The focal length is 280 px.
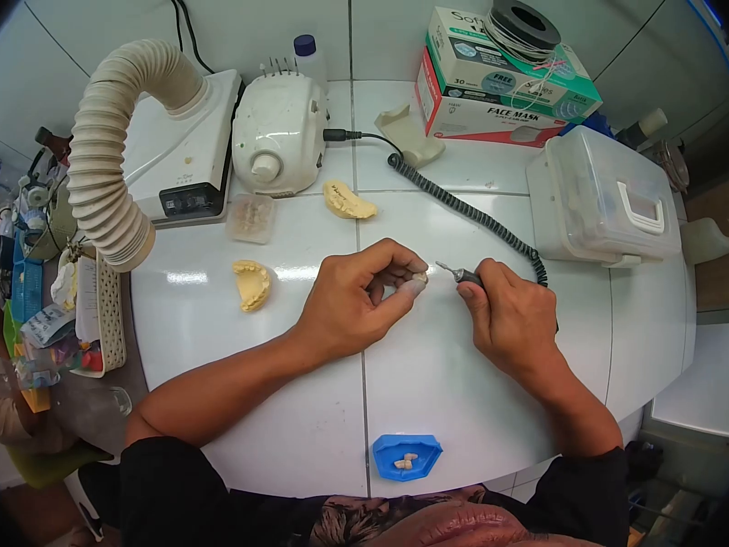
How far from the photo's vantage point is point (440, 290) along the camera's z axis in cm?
32.0

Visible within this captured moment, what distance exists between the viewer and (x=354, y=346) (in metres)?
0.245

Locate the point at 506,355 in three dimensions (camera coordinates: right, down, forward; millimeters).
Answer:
(139, 81, 242)

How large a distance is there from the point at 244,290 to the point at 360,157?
21.3 cm

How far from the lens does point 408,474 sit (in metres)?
0.283

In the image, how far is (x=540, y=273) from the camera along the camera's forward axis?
1.016ft

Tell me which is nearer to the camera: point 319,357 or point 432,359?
point 319,357

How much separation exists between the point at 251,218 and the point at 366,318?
184mm

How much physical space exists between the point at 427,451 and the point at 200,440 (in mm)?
269

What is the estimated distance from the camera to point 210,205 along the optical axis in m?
0.269

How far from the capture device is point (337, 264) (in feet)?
0.772

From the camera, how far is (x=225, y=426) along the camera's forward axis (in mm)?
253

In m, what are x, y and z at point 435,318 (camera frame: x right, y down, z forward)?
(0.081, 0.052, 0.312)

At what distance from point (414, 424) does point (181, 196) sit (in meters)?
0.379

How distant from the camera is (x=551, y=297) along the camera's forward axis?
250 millimetres

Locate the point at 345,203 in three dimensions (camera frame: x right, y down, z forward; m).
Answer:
(-0.021, -0.079, 0.308)

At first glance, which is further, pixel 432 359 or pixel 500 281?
pixel 432 359

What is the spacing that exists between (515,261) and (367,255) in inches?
8.06

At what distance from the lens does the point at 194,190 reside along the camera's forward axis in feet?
0.842

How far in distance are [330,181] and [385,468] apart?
0.355 m
